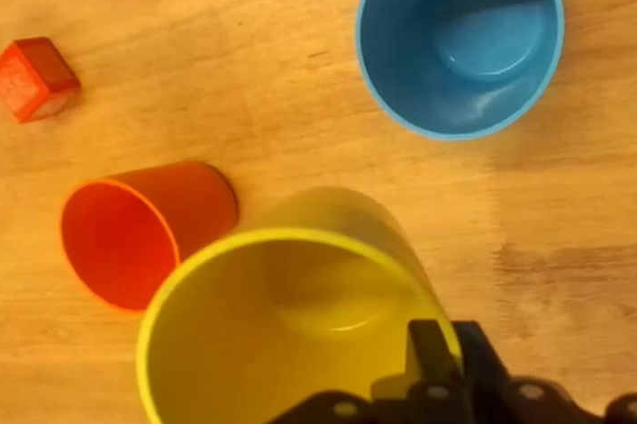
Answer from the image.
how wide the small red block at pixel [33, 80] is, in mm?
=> Just about 45 mm.
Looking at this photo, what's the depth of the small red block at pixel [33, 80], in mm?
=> Roughly 394 mm from the viewpoint.
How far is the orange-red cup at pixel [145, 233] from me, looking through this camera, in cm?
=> Depth: 41.5 cm.
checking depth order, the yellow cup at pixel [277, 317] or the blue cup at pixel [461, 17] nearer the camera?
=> That would be the yellow cup.
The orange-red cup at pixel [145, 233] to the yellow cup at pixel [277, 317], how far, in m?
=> About 0.211 m, straight-line.
